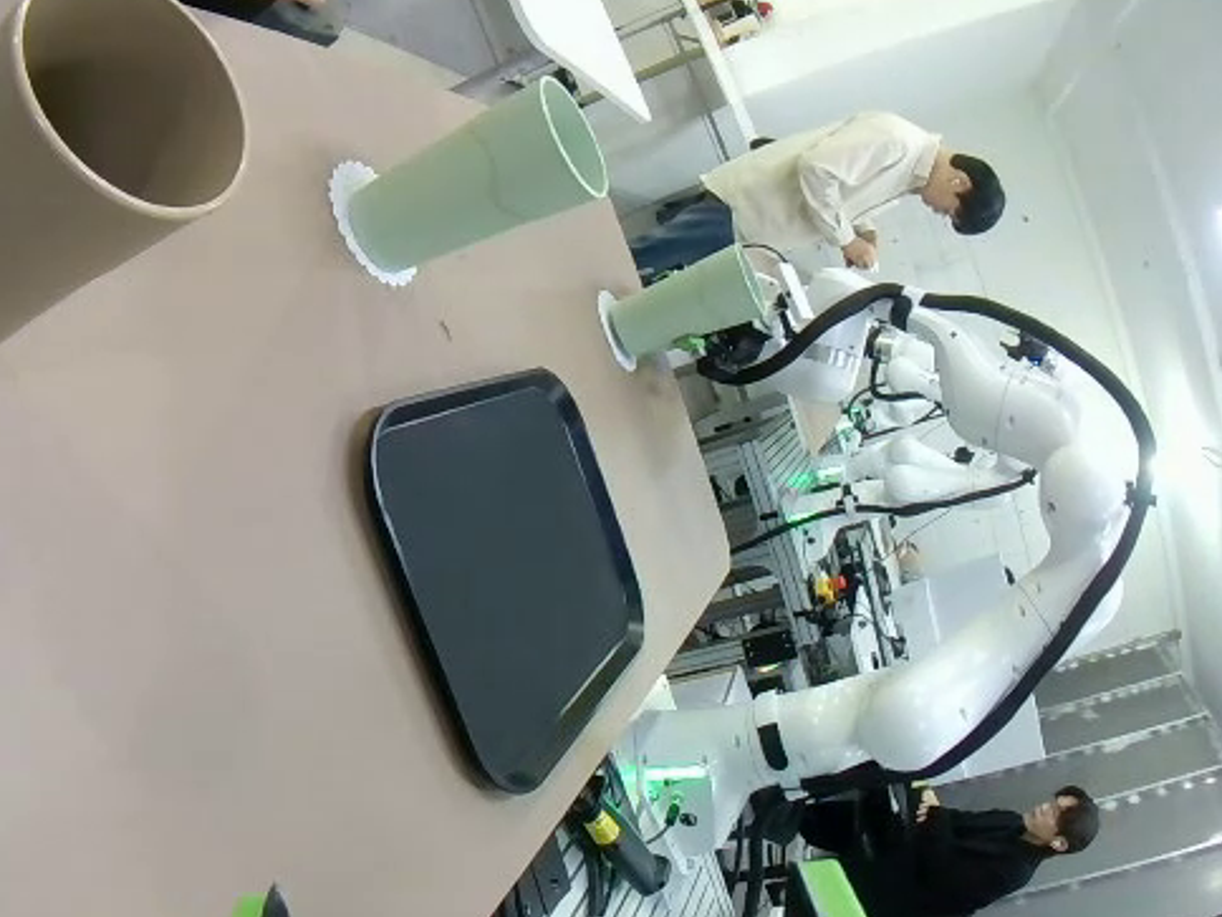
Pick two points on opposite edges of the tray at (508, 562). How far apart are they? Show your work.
Real size ≈ 26.3 cm
Opposite edges: (449, 391), (572, 743)
Apparent size = sqrt((572 - 449)^2 + (743 - 391)^2) = 373 px
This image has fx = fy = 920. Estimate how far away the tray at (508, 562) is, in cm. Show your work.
Depth = focal length * real size / apparent size = 920 * 26.3 / 373 = 64.9 cm
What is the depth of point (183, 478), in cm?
39.9
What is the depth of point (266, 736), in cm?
40.9
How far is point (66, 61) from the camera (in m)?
0.22
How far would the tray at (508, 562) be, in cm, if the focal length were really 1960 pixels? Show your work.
Depth = focal length * real size / apparent size = 1960 * 26.3 / 373 = 138.2 cm
